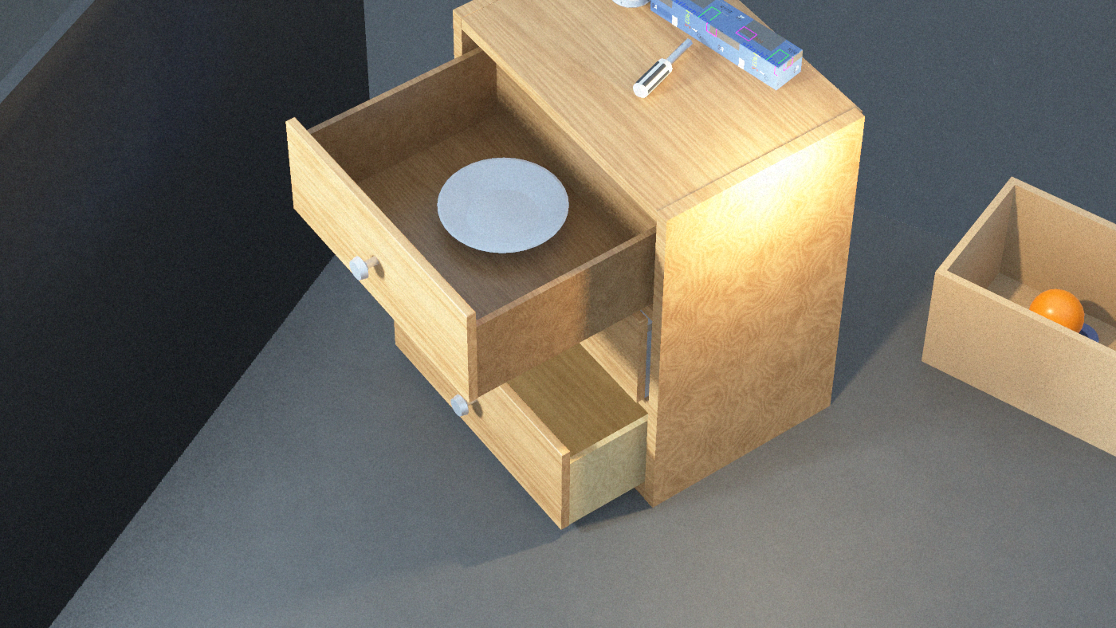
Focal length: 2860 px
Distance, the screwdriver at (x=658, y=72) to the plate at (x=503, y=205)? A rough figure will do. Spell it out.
twenty-six centimetres
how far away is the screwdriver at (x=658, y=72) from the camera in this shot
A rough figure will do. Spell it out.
three hundred twenty-five centimetres
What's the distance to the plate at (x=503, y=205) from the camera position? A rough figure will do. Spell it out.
three hundred thirty-six centimetres
